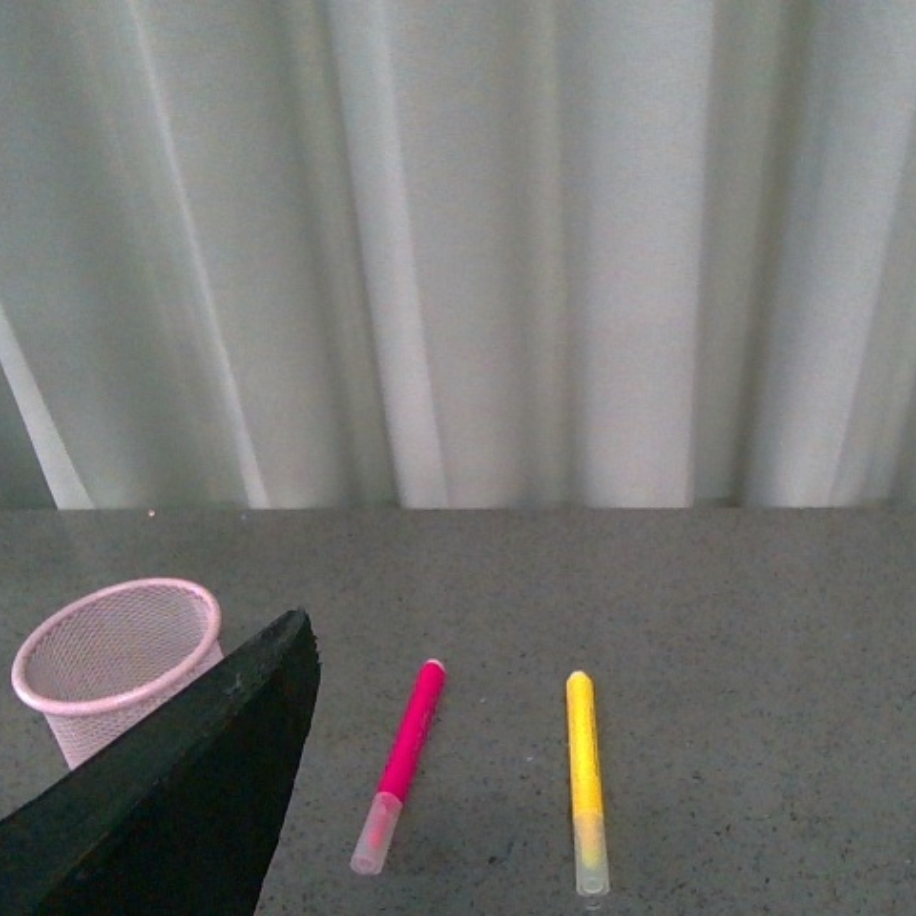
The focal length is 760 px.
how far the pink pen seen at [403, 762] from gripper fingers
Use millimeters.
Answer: The pink pen seen at [403, 762] sits 346 mm from the gripper's fingertips.
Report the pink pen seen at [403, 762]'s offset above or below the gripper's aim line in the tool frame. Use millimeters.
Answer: For the arm to point straight at the pink pen seen at [403, 762], its up/down shift in the tool frame is 271 mm down.
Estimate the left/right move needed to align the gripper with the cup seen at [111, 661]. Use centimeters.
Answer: To line the gripper up with the cup seen at [111, 661], it needs to move 23.2 cm left.
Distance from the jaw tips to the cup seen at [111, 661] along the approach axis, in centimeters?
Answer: The forward offset of the cup seen at [111, 661] from the gripper's fingertips along the tool axis is 20.3 cm.
